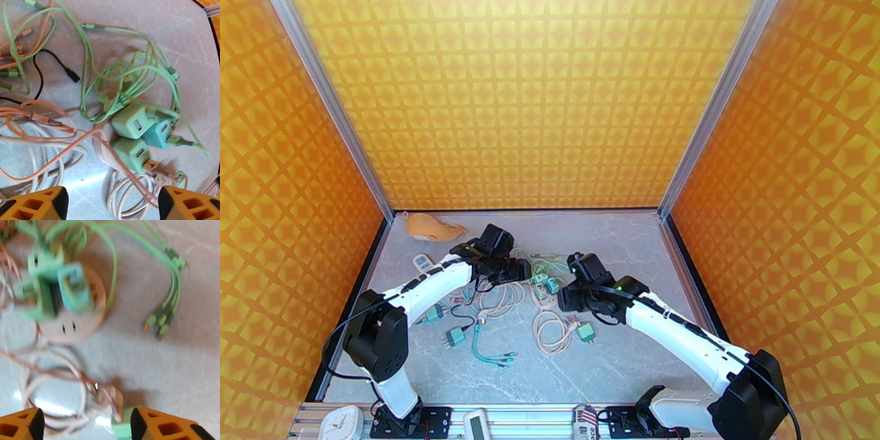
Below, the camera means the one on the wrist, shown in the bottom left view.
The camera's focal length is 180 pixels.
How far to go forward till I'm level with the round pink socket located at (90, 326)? That'd be 118 mm.
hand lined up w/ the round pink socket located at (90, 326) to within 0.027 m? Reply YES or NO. YES
